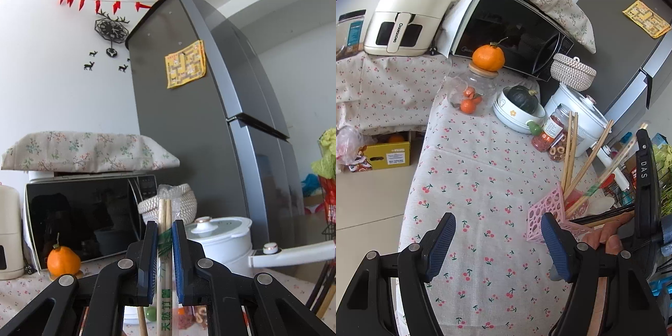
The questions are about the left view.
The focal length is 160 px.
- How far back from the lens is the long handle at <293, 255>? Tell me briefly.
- Looks like 0.312 m.
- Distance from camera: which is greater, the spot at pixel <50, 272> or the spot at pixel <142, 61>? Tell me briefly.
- Farther: the spot at pixel <142, 61>
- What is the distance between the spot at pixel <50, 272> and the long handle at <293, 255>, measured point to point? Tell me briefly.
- About 0.542 m apart.
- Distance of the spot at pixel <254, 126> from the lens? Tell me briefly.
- The spot at pixel <254, 126> sits about 0.711 m away.
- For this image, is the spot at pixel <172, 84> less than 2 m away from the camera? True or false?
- true
